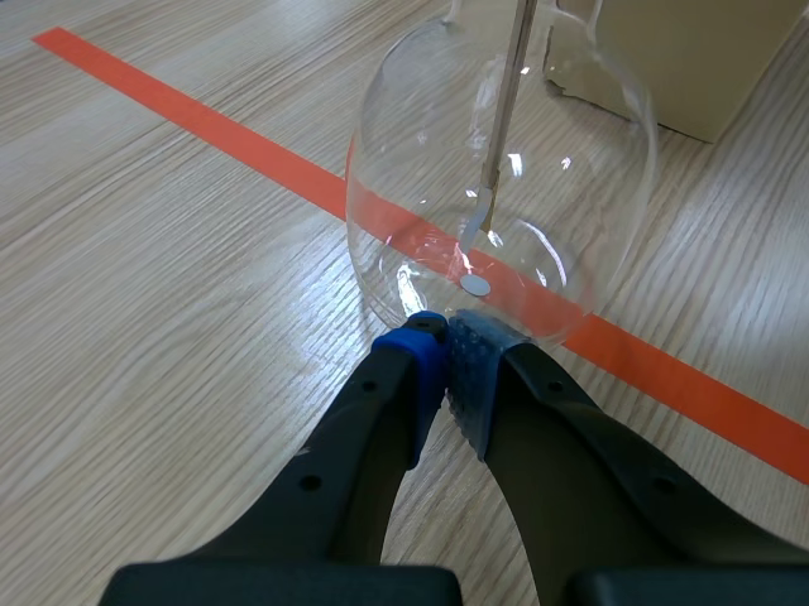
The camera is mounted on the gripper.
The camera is 6.3 in above the work surface.
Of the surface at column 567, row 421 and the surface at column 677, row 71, the surface at column 677, row 71 is lower.
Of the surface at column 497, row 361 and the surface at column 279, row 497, the surface at column 497, row 361 is lower.
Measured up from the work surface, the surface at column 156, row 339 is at 0.0 in.
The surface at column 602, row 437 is 2.9 in above the work surface.
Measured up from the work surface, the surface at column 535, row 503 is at 1.9 in.
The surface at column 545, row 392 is 2.5 in above the work surface.
